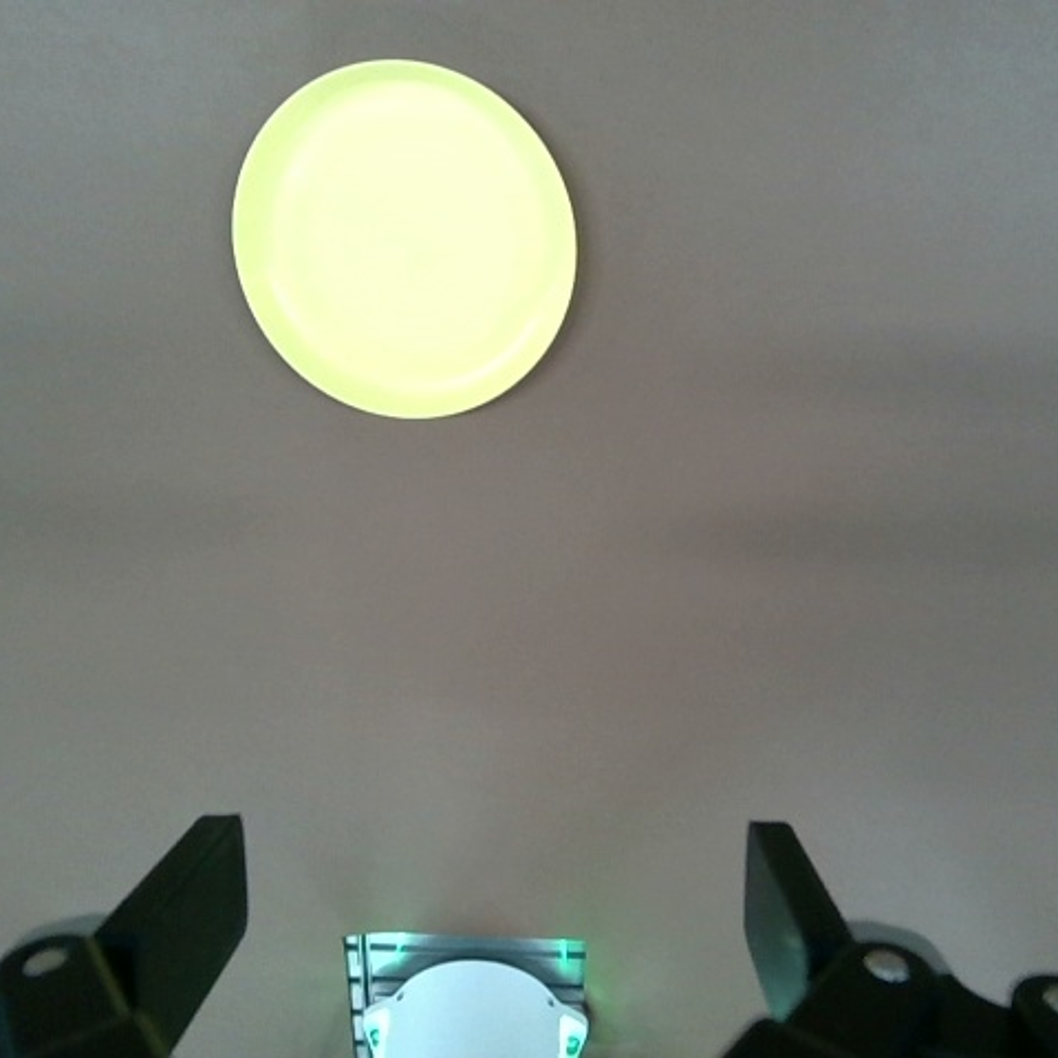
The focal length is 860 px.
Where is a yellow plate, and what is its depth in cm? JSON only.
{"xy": [406, 219], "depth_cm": 46.6}
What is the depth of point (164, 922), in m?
0.118
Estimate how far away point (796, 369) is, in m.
0.500
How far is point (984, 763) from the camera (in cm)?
61.0
